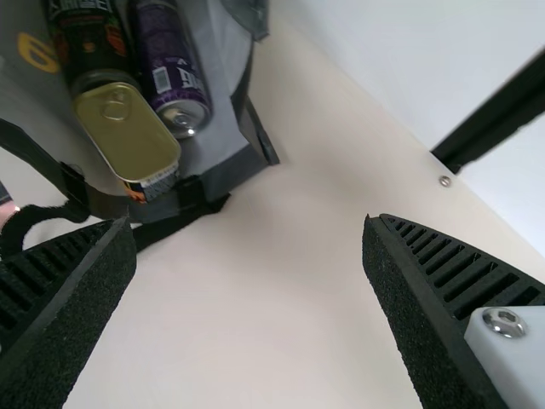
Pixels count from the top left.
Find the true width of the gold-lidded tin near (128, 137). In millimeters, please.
~57mm
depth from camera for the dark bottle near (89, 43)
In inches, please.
~11.4in
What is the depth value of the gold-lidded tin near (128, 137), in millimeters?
~277mm
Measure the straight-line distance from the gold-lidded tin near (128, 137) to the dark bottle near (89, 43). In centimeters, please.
~9.6cm
